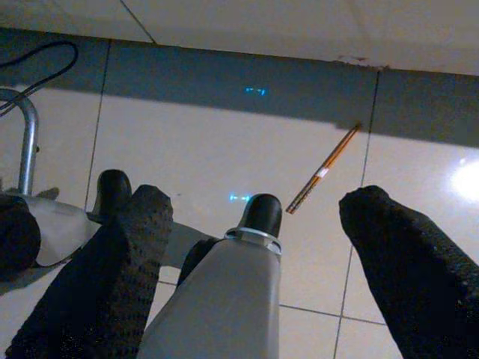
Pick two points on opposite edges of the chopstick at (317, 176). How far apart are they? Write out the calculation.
True size ≈ 22.5 cm
Edges: (288, 212), (360, 124)
Size in the image = sqrt((360 - 288)^2 + (212 - 124)^2) = 114 px
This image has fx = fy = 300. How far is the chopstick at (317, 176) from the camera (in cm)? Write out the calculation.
Depth = focal length * true size / size in the image = 300 * 22.5 / 114 = 59.2 cm
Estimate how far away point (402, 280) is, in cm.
7.0
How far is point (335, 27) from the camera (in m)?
0.406
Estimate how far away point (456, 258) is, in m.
0.063
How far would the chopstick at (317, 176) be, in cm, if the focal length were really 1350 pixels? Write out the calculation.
Depth = focal length * true size / size in the image = 1350 * 22.5 / 114 = 266.4 cm
